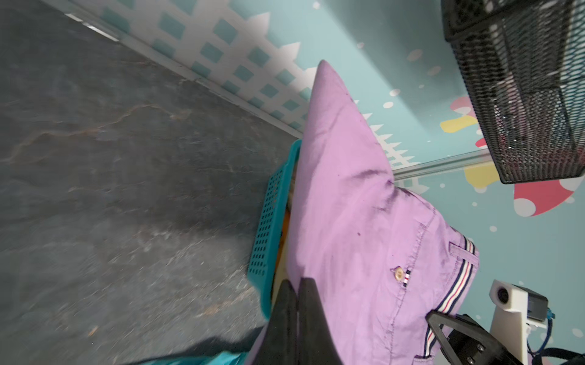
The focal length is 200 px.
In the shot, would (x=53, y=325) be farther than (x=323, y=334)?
Yes

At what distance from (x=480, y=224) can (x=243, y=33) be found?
780 mm

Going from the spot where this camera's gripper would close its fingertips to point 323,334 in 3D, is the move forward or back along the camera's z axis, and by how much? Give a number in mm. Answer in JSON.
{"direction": "back", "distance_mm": 32}

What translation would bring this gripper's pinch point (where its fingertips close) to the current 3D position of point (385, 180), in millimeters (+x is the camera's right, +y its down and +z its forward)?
(104, -47, 140)

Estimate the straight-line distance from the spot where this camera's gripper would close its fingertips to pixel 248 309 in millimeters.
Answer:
301

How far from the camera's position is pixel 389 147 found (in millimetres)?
633

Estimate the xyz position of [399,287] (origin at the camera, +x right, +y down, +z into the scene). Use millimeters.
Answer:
(135, 133, 263)

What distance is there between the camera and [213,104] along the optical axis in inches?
14.70

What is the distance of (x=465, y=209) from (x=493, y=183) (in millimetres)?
100

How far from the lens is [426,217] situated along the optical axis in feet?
0.914

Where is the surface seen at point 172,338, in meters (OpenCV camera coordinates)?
(-0.158, 0.196, 0.265)

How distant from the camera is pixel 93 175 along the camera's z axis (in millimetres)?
244

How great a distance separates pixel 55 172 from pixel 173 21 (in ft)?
0.783

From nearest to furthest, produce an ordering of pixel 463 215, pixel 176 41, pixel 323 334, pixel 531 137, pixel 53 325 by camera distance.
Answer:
pixel 323 334 < pixel 53 325 < pixel 531 137 < pixel 176 41 < pixel 463 215

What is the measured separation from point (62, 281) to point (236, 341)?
0.230 meters

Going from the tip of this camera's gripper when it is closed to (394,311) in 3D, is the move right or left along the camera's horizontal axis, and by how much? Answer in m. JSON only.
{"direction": "right", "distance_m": 0.125}

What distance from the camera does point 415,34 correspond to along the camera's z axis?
313mm

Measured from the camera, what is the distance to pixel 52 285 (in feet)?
0.680

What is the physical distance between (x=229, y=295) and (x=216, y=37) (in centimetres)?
38.4

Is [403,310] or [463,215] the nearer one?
[403,310]

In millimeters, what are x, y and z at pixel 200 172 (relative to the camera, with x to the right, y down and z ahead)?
(-153, -8, 333)

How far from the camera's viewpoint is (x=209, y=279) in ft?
1.015

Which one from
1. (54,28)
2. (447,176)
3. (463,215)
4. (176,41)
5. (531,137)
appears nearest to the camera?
(54,28)

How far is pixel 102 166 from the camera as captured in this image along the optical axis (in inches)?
9.92

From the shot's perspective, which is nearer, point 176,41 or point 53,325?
point 53,325

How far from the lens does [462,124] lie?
0.518 meters

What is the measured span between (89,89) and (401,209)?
1.370 feet
